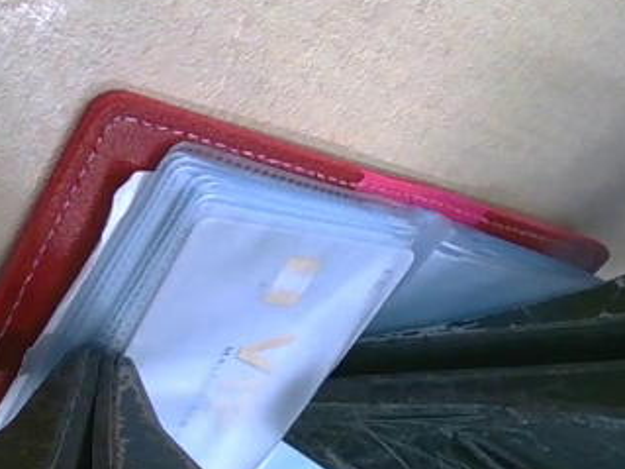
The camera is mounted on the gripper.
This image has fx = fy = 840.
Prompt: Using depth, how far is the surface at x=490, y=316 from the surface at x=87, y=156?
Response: 4.0 inches.

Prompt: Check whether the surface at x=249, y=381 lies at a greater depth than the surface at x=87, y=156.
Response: Yes.

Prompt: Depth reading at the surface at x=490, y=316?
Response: 7.5 inches.

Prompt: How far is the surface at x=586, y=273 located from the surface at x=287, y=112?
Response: 4.7 inches.

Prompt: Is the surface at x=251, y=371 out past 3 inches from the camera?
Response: Yes.

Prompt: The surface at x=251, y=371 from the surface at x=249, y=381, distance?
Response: 0.1 inches.

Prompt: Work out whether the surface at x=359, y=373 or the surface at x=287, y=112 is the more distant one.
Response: The surface at x=359, y=373.

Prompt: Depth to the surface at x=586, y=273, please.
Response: 9.2 inches.

